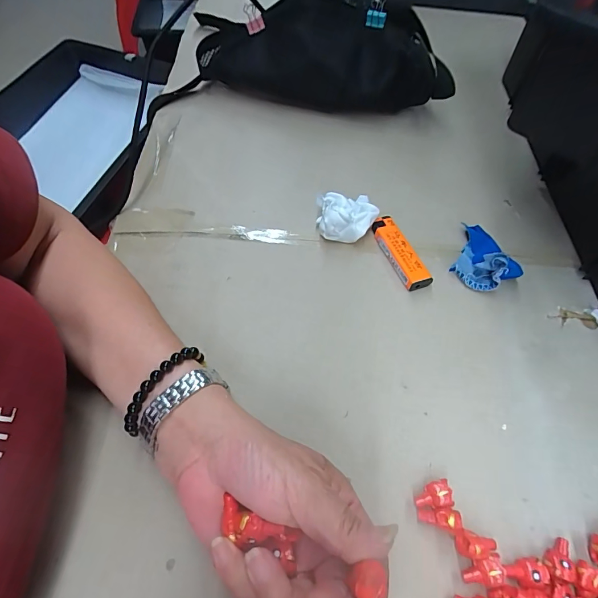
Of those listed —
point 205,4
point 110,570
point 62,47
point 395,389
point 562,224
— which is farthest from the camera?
point 62,47

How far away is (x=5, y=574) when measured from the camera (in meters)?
0.19

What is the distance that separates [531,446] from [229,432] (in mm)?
229

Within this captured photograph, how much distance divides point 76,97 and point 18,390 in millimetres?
896

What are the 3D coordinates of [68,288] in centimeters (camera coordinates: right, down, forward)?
(-16.6, -0.8, 27.5)

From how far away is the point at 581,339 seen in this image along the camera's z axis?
13.17 inches

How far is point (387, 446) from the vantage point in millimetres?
276

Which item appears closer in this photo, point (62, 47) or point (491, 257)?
point (491, 257)

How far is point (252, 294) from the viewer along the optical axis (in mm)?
331

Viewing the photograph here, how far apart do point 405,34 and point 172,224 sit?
0.32 m

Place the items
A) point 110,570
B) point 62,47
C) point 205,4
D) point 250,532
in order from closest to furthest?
1. point 250,532
2. point 110,570
3. point 205,4
4. point 62,47

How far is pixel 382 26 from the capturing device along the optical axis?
414mm

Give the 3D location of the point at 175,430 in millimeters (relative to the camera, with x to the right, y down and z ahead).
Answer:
(-73, 78, 227)

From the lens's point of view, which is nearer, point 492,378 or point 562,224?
point 492,378

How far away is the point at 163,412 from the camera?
23.3 centimetres

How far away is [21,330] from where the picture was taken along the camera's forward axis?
0.701 ft

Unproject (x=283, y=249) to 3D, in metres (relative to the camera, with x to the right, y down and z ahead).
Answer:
(-0.015, -0.047, 0.359)

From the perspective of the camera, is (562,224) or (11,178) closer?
(11,178)

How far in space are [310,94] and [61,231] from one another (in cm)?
30.8

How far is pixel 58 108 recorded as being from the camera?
0.88 meters

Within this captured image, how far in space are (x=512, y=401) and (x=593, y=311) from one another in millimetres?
125

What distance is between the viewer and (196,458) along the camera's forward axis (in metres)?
0.22
